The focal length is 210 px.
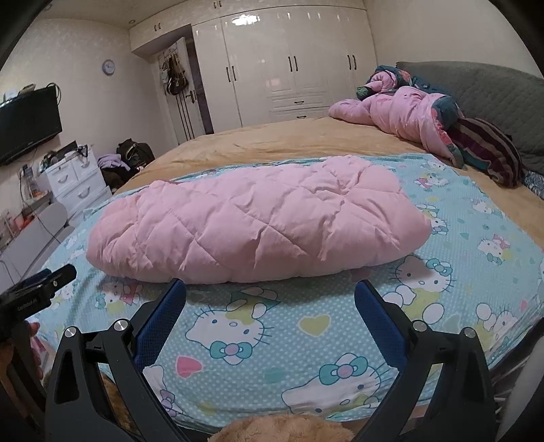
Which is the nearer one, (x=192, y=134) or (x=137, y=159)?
(x=137, y=159)

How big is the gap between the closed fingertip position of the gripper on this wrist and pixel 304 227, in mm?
116

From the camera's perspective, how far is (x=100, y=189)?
1296 millimetres

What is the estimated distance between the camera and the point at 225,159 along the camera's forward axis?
828 mm

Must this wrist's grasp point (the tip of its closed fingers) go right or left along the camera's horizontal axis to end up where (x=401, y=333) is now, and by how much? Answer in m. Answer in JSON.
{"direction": "right", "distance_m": 0.050}

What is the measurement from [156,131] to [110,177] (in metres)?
1.759

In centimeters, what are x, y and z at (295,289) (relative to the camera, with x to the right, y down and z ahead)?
(3.2, 8.7, 26.5)

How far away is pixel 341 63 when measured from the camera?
2.001m

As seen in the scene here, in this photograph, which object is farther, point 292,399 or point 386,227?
point 386,227

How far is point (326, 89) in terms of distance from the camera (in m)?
2.241

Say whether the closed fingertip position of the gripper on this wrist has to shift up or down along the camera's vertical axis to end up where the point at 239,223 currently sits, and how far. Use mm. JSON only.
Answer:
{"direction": "up", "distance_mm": 36}

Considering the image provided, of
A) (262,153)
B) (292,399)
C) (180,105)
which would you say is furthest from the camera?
(180,105)

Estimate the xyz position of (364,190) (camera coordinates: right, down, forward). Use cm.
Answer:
(13.4, -4.6, 27.5)

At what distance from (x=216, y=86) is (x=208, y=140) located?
1.397 m

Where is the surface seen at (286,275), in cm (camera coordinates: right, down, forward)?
(1.9, 6.5, 25.1)

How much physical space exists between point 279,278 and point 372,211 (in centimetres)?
14.8

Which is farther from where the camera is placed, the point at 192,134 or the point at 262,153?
the point at 192,134

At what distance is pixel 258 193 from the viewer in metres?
0.284

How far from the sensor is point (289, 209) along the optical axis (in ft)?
0.821

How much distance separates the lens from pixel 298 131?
1.189 m

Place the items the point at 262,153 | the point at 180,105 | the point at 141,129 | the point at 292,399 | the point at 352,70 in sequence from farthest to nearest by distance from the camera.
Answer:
1. the point at 180,105
2. the point at 141,129
3. the point at 352,70
4. the point at 262,153
5. the point at 292,399

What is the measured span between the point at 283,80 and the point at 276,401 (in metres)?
2.851

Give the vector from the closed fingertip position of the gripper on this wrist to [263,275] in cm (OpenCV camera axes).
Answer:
(-1.0, 2.7, 12.1)

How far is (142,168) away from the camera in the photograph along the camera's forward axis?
1759 mm

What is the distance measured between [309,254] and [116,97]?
2.934 metres

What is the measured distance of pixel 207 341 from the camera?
0.213m

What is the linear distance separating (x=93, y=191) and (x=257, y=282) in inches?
68.31
